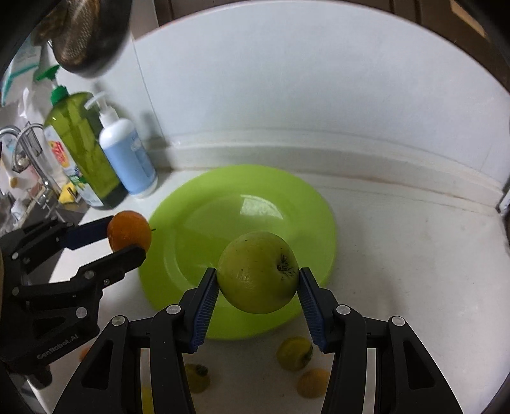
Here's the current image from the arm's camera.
Operator: The green apple at [257, 272] — how wide is it in reality? Round it. Reply in plain English.
Robot: The green apple at [257, 272]: about 0.05 m.
Operator: what depth is the smaller mandarin at [128, 227] at
Round it. Reply in plain English.
Robot: The depth is 0.12 m.
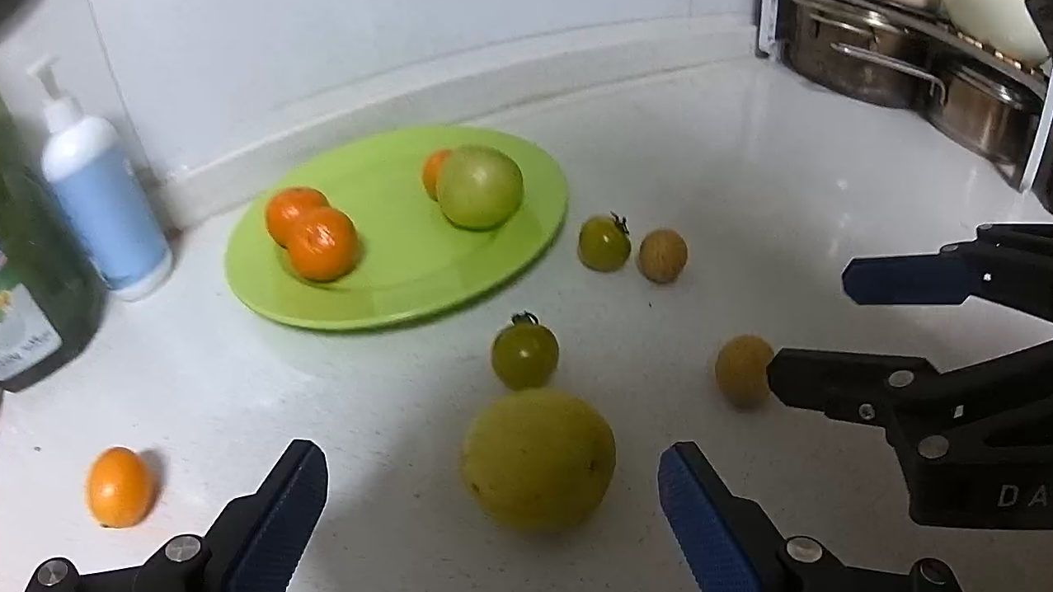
Operator: The large green fruit at [481, 185] — how wide is it in reality? Round it. Reply in plain English.
Robot: The large green fruit at [481, 185]: about 0.05 m.
Operator: what depth is the large green fruit at [481, 185] at
Round it. Reply in plain English.
Robot: The depth is 0.27 m.
